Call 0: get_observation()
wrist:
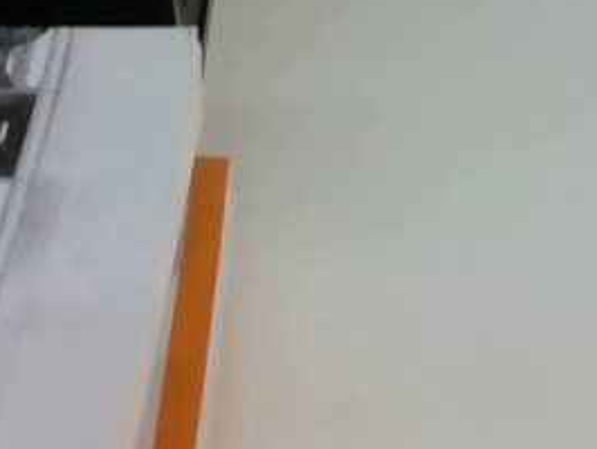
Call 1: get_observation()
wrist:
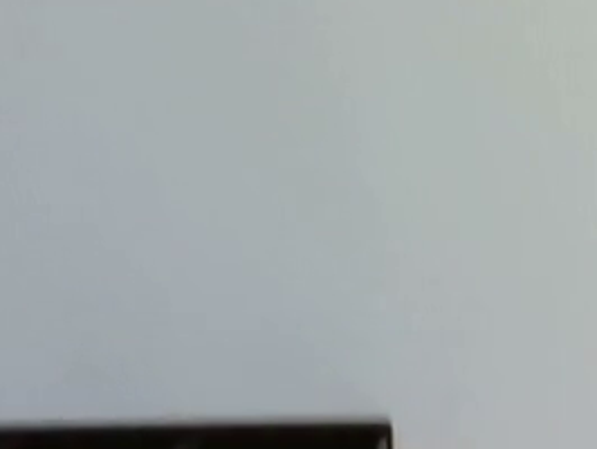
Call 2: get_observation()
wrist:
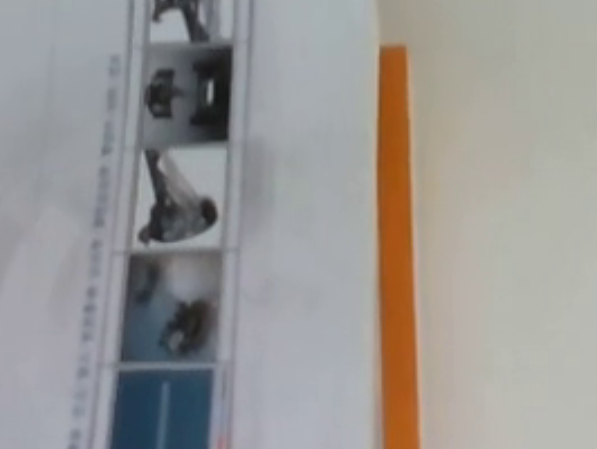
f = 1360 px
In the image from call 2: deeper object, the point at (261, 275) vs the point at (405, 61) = the point at (405, 61)
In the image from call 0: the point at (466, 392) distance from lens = 27.9 centimeters
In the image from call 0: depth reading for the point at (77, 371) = 20.9 centimeters
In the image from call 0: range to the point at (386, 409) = 27.7 centimeters
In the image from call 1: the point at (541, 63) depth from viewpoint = 58.9 centimeters
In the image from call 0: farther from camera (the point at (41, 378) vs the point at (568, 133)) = the point at (568, 133)
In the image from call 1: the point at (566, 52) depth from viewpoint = 58.8 centimeters
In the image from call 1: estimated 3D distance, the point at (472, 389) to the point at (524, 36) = 15.6 centimeters
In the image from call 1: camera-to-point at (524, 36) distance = 59.0 centimeters
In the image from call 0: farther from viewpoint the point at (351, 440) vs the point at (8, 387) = the point at (351, 440)
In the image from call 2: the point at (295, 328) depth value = 25.5 centimeters
